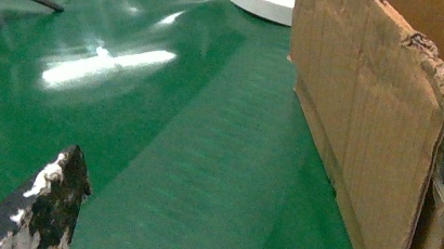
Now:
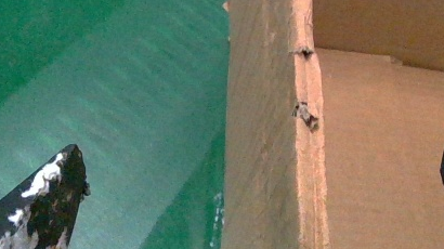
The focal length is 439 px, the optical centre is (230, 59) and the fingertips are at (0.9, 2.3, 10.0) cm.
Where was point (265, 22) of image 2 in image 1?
[333, 12]
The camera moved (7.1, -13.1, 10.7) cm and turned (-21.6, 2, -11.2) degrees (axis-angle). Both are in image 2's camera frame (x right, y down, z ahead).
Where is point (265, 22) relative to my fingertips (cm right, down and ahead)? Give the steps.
Same point in image 1: (333, 12)
Lens distortion: small
Without the rotation = (333, 12) rotated by (21.6, -2, 11.2) degrees = (353, -146)
Parallax in y = -146 - 22 = -168 px
Pixels from centre = -146 - 59 = -205 px
Depth = (focal length · move down - pixels from centre · move ahead) / parallax = (439 · (-13.1) - (-205) · 10.7) / (-168) = (-5750.9 - (-2193.5)) / (-168) = -3557.4 / (-168) = 21.2 cm
Right of the camera = (x - centre x) · depth / focal length = (265 - 230) · 21.2 / 439 = 1.7 cm
Down from the camera = (y - centre y) · depth / focal length = (22 - 59) · 21.2 / 439 = -1.8 cm
From the fingertips = (right, down, depth) - fingertips = (1.7, -1.8, 21.2) - (0.9, 2.3, 10.0) = (0.8, -4.1, 11.2) cm
Would closing now pinch that exact spot? no
